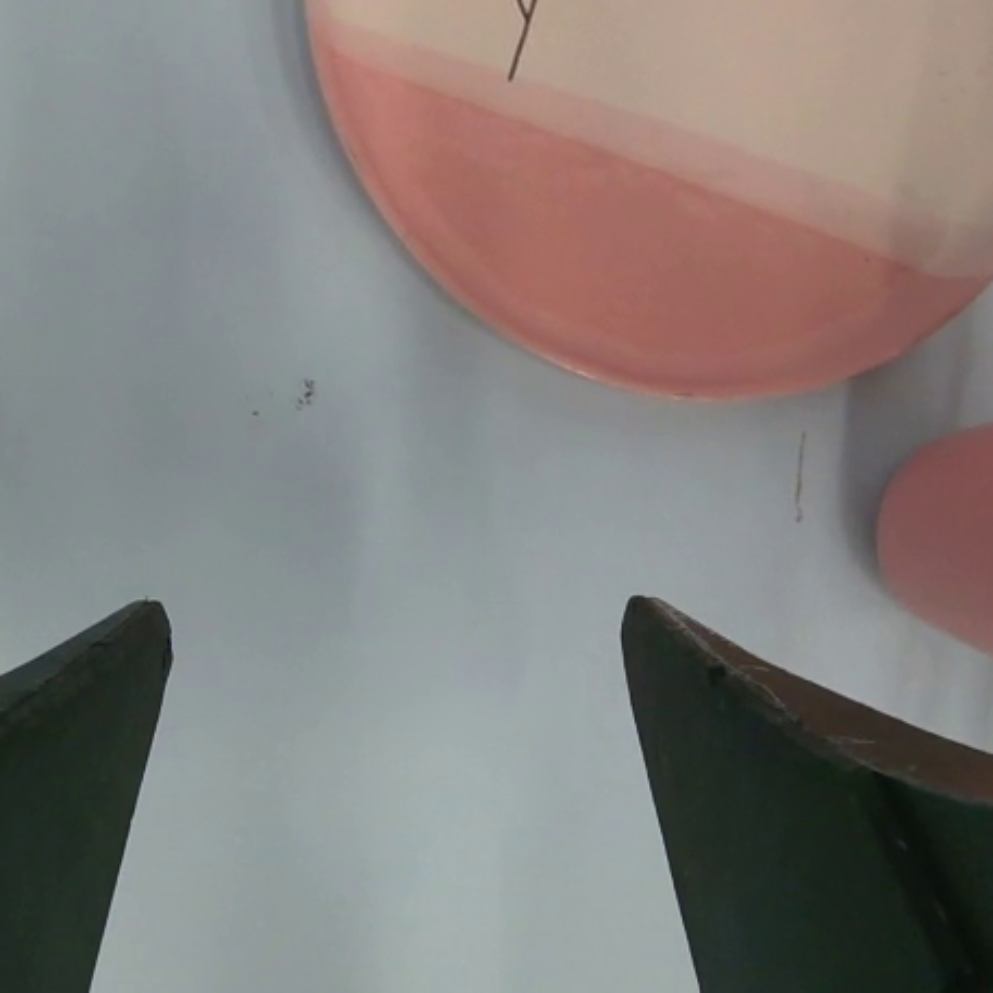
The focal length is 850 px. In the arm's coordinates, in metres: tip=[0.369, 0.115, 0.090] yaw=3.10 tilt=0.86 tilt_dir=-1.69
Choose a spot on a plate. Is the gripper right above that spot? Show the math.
Plate: pixel (696, 194)
Going straight down, the gripper lands at: (370, 582)
Error right in the picture ≈ 0.087 m
Error up in the picture ≈ 0.101 m
Picture right, in the arm's axes = (cos(yaw), sin(yaw)) = (cos(3.10), sin(3.10)) = (-0.999, 0.042)
Picture up, in the arm's axes = (-sin(yaw), cos(yaw)) = (-0.042, -0.999)
Move = error right × picture right + error up × picture up = 0.087 × (-0.999, 0.042) + 0.101 × (-0.042, -0.999) = (-0.091, -0.097) m
Target = tip + move = (0.369, 0.115) + (-0.091, -0.097) = (0.278, 0.018) m
Distance to move = √((-0.091)² + (-0.097)²) = 0.133 m
Lined up (within 0.02 m)? 0.133 ≥ 0.02, so no
